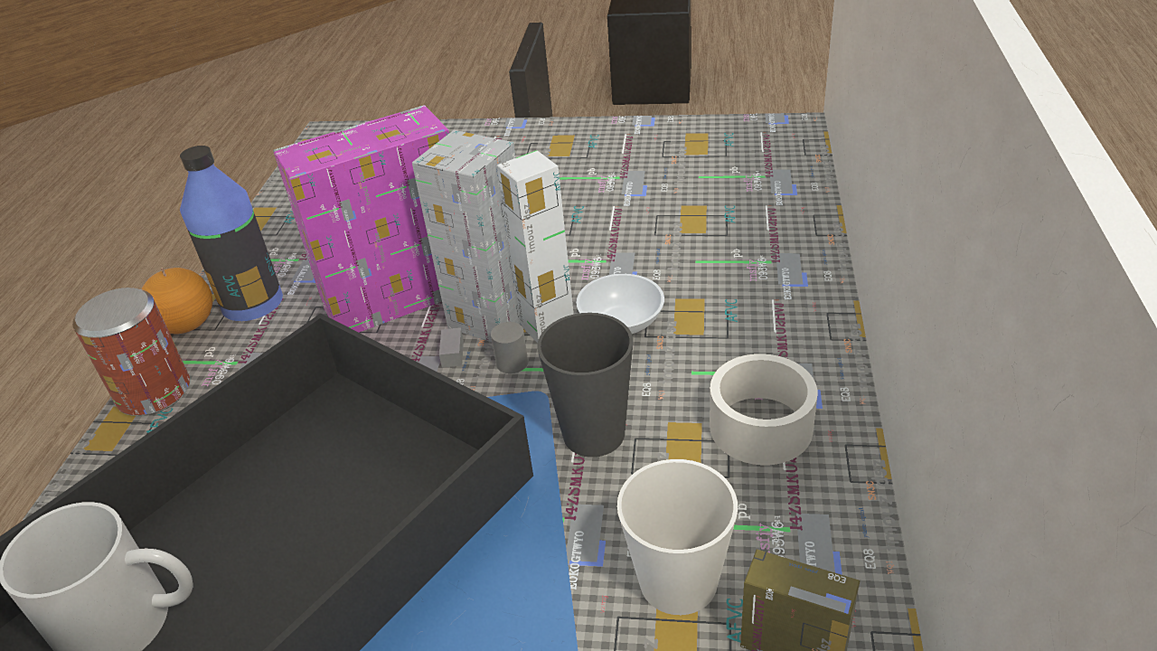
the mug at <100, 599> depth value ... 66.6 centimetres.
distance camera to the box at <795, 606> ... 62.0 centimetres.
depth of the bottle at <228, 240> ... 96.8 centimetres.
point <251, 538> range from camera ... 78.9 centimetres.
